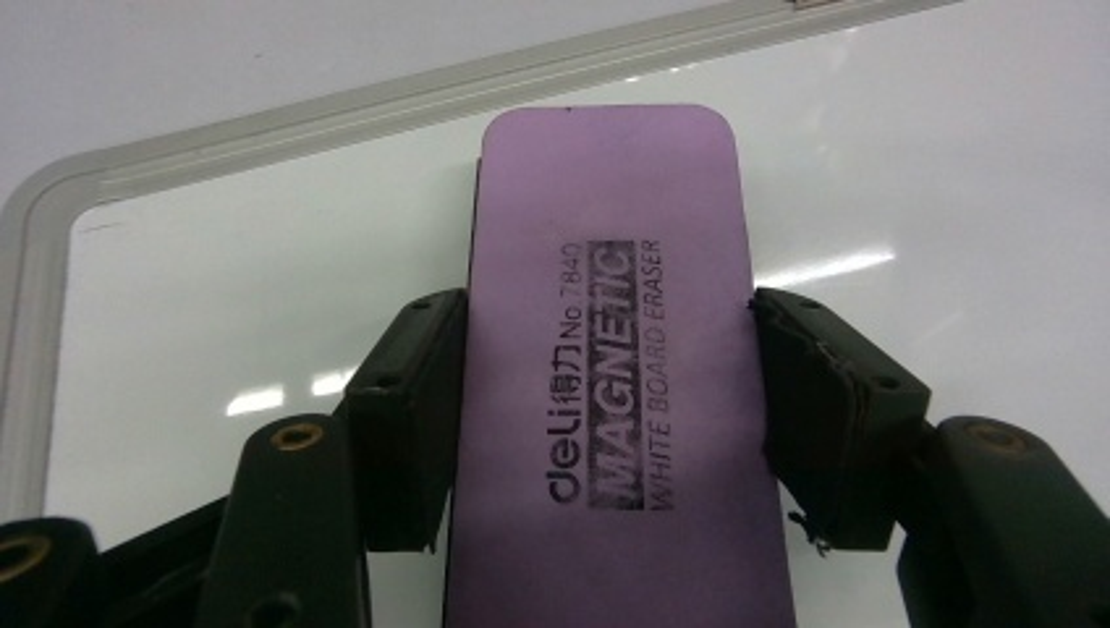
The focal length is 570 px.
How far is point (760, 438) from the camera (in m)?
0.083
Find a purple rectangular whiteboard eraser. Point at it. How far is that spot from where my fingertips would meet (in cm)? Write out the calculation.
Where the fingertips would meet: at (603, 352), depth ≈ 11.4 cm
Purple rectangular whiteboard eraser: at (619, 516), depth ≈ 7.9 cm
Ahead = object depth - fingertip depth = 7.9 - 11.4 = -3.5 cm
Right of the fingertips ≈ -0.1 cm
Down from the fingertips ≈ 2.1 cm
Distance = sqrt(ahead^2 + right^2 + down^2) = sqrt((-3.5)^2 + (-0.1)^2 + 2.1^2) = 4.1 cm
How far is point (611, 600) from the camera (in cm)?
7.5
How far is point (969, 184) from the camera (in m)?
0.136
